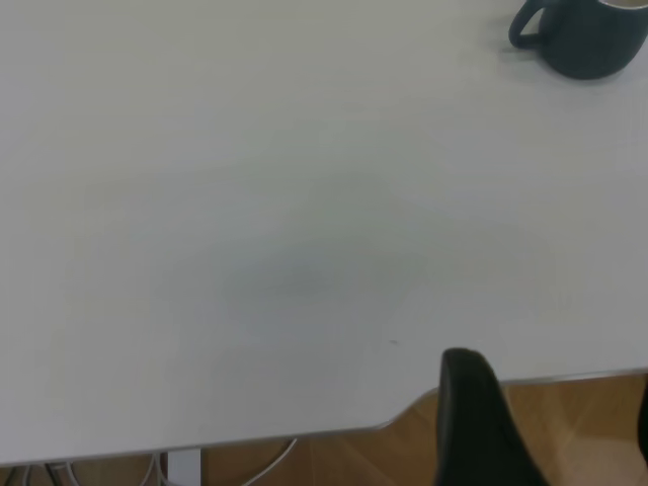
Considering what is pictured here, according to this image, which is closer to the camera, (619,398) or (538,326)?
(538,326)

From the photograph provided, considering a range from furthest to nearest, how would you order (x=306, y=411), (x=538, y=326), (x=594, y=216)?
(x=594, y=216)
(x=538, y=326)
(x=306, y=411)

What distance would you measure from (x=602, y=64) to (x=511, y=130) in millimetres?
99

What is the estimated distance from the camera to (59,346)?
0.459 metres

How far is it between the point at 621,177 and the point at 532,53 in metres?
0.149

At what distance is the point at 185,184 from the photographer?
20.48 inches

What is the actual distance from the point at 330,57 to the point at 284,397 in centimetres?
31.8

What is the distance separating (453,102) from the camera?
56.6 cm

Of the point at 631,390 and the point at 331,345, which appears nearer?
the point at 331,345

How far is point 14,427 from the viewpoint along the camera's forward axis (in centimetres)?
43.5

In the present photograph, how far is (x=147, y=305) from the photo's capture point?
0.476m

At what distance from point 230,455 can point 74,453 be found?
3.512ft

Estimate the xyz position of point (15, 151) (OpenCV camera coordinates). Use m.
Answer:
(-0.265, -0.083, 0.527)

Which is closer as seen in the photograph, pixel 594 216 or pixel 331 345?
pixel 331 345

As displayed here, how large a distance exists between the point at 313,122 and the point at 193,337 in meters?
0.217

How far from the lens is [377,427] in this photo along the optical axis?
1.458ft

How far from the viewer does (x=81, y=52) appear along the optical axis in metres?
0.573

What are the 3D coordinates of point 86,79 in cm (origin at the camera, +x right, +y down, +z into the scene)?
(-21.9, -15.3, 56.1)

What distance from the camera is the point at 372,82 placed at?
572 millimetres

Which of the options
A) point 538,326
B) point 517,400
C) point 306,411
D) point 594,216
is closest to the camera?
point 306,411

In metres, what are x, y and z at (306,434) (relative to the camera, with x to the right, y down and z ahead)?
(-0.018, 0.131, 0.442)

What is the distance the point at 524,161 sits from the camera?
542 mm

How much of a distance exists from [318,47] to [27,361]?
14.47 inches
